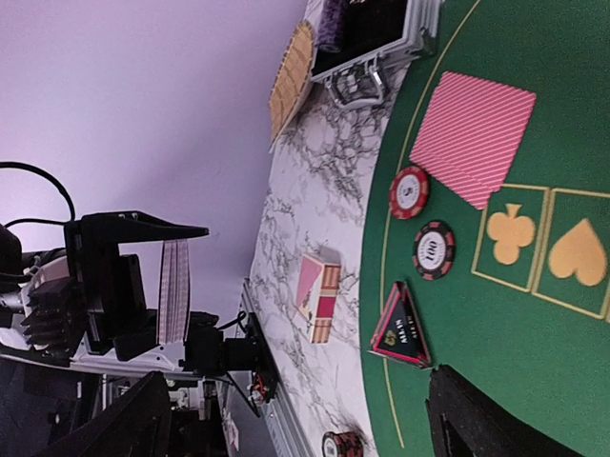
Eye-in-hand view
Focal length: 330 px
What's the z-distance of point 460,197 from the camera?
19.5 cm
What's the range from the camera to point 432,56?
22.5 cm
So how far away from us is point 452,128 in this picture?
20.5 cm
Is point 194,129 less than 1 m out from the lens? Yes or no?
Yes
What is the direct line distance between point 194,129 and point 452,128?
53.2 cm
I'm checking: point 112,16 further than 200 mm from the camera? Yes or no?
Yes
